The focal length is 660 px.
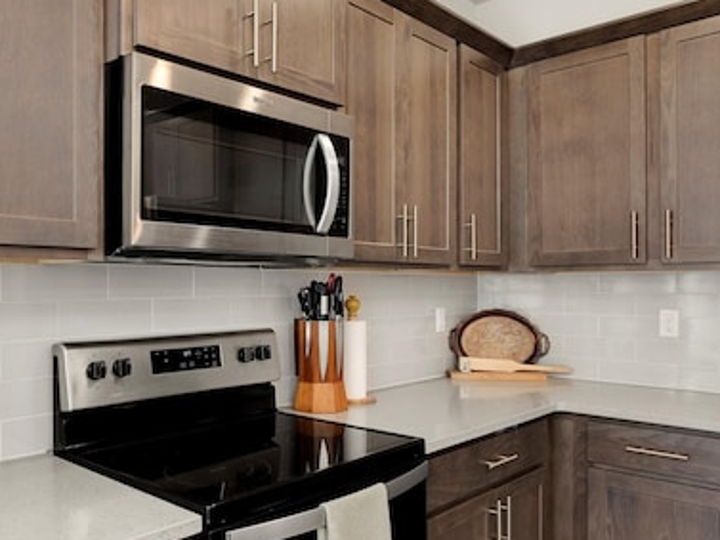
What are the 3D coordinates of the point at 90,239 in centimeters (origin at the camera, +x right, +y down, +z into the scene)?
(-57, -7, 134)

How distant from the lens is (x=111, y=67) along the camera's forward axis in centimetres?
138

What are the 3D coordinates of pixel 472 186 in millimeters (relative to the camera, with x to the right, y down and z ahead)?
(429, -327, 2703)

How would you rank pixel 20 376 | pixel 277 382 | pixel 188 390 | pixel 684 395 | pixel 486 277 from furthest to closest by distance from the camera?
1. pixel 486 277
2. pixel 684 395
3. pixel 277 382
4. pixel 188 390
5. pixel 20 376

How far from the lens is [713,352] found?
2.77 m

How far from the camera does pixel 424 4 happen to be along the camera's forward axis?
7.85 feet

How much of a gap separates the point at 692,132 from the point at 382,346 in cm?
134

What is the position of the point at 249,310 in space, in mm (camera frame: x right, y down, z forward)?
(-367, 132, 2140)

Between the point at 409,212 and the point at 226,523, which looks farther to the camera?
the point at 409,212

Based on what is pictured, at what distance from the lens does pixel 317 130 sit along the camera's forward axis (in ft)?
5.85

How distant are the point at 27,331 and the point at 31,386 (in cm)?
14

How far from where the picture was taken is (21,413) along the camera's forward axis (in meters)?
1.51

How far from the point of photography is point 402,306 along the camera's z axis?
2.82 metres

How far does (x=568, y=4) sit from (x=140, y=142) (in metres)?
2.47

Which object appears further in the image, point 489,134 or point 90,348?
point 489,134

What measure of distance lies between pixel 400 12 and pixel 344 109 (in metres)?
0.52

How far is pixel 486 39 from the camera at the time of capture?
2.75m

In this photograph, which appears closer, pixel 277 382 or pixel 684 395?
pixel 277 382

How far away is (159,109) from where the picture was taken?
1.39 meters

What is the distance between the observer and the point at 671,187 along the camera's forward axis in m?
2.58

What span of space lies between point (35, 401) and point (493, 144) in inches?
81.2

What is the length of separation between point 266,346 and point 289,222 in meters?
0.54

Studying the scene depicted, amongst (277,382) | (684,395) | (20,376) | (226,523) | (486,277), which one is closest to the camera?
(226,523)
